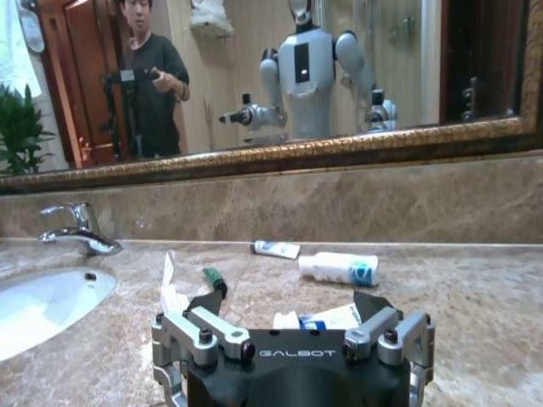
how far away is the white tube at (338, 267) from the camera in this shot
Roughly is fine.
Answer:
18 in.
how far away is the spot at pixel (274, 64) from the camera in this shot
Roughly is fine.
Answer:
58 in.
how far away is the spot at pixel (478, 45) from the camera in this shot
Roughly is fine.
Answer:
52 in.
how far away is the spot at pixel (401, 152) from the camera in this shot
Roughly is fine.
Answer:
21 in.
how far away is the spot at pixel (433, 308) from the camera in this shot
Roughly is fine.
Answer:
15 in.
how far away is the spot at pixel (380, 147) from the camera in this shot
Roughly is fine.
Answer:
21 in.
